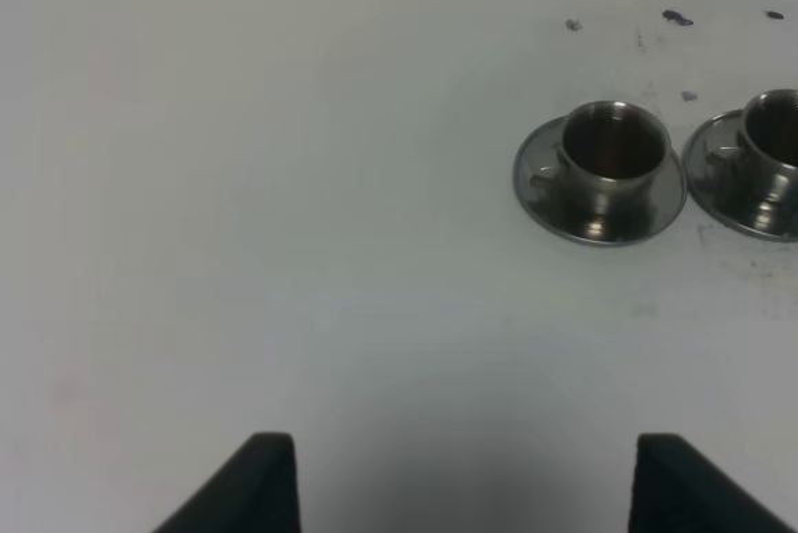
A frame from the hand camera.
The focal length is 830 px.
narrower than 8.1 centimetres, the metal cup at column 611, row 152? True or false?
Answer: true
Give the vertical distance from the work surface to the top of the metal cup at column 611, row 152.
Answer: Its top is 3.9 centimetres up.
